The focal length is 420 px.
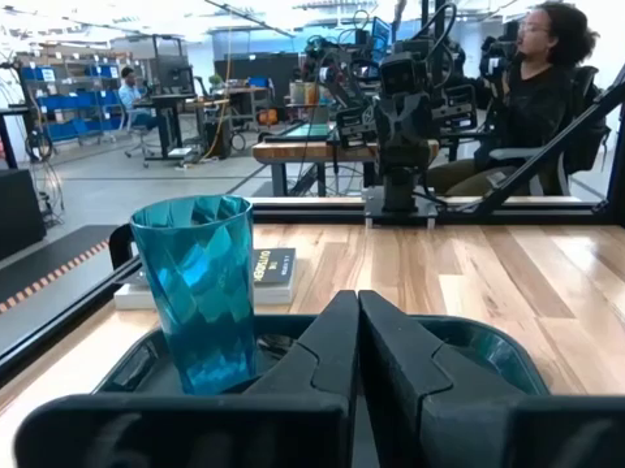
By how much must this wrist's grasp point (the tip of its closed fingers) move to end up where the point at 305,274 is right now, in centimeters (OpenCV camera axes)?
(-2.2, 3.4, 45.5)

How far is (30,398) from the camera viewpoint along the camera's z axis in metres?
0.358

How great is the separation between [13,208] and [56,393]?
3271mm

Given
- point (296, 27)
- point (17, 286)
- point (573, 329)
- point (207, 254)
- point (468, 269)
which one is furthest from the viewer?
point (296, 27)

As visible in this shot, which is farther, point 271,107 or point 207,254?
point 271,107

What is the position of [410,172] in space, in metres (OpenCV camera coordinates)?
(0.168, -0.105, 0.717)

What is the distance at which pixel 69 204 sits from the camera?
4122mm

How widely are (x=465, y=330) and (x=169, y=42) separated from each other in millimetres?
5663

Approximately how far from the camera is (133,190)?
4.471 meters

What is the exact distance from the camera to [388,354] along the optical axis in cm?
7.5

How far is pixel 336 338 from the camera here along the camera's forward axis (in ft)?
0.248

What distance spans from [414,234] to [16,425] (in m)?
0.553

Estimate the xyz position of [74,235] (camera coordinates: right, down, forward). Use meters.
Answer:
(-1.846, 0.015, 3.304)

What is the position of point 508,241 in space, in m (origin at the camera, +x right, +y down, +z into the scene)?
(0.298, 0.011, 0.632)

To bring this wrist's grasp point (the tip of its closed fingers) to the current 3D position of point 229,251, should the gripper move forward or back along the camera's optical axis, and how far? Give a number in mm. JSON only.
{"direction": "forward", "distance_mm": 200}

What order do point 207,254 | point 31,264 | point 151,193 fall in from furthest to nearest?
1. point 151,193
2. point 31,264
3. point 207,254

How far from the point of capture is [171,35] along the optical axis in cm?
508.1

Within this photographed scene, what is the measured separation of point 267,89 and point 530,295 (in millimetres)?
5060

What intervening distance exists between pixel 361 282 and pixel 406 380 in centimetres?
47.4

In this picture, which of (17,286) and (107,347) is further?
(17,286)

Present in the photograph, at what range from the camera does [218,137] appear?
214.45 inches

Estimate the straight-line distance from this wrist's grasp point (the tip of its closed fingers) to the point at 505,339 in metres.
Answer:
0.309

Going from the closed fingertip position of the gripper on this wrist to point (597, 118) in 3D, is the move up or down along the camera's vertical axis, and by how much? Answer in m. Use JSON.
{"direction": "up", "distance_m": 0.198}

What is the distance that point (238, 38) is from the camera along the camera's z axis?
4.997m

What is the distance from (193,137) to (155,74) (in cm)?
93.5

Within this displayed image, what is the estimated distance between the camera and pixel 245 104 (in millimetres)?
5332

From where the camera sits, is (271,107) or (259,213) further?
(271,107)
